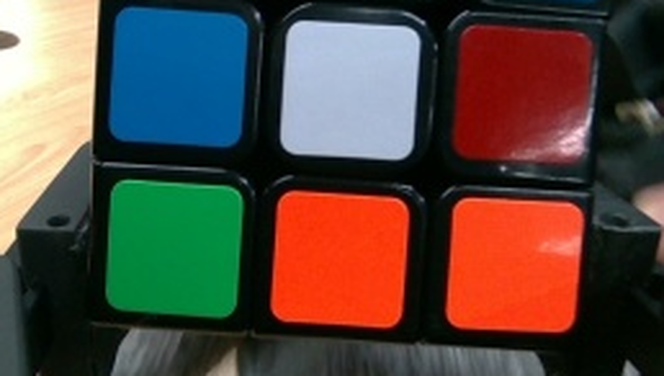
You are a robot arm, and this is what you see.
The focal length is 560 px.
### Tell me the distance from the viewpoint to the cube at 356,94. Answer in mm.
Somewhere near 71 mm.

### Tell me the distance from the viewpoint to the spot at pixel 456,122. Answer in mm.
Somewhere near 74 mm.

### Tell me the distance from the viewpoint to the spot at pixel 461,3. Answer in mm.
Somewhere near 73 mm.

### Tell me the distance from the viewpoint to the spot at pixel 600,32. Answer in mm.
Somewhere near 75 mm.

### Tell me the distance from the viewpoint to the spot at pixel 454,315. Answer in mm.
Somewhere near 77 mm.

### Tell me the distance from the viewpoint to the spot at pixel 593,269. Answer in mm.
Somewhere near 81 mm.

